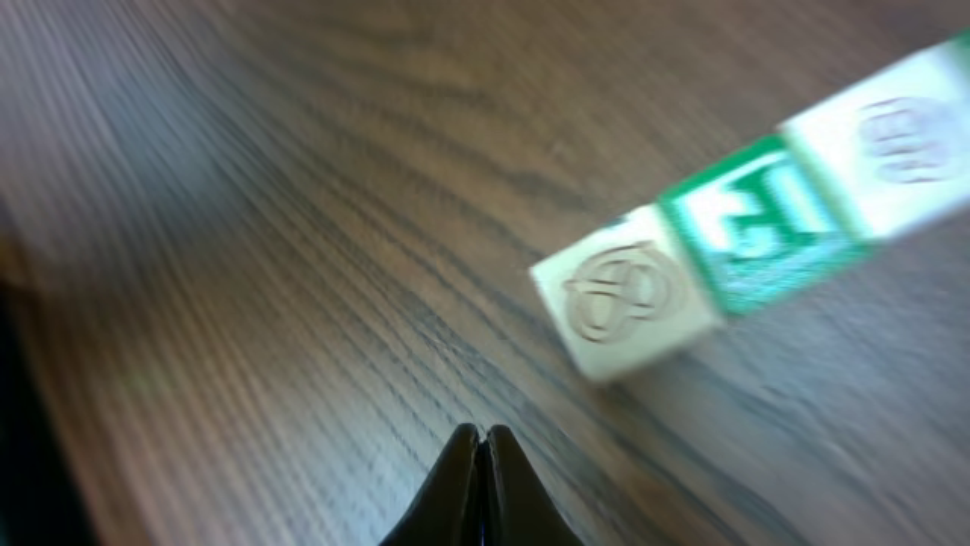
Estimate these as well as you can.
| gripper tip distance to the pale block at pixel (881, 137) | 4 inches. |
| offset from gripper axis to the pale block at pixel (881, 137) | Right by 3 inches, up by 2 inches. |
